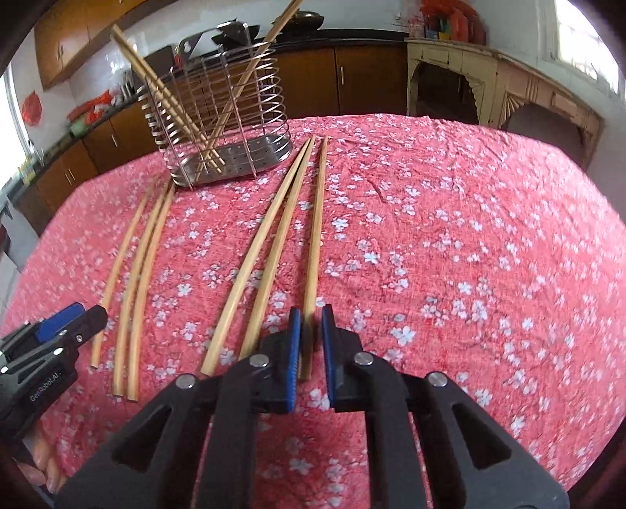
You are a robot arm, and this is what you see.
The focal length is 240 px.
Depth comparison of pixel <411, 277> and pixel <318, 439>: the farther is pixel <411, 277>.
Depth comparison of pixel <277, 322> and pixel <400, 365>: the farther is pixel <277, 322>.
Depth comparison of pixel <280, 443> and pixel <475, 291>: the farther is pixel <475, 291>.
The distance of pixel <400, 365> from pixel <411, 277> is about 55 millimeters.
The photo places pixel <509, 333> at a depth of 103 millimeters.
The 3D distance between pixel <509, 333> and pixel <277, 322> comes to 141 millimeters.
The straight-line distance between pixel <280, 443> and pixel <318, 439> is 18 millimeters.
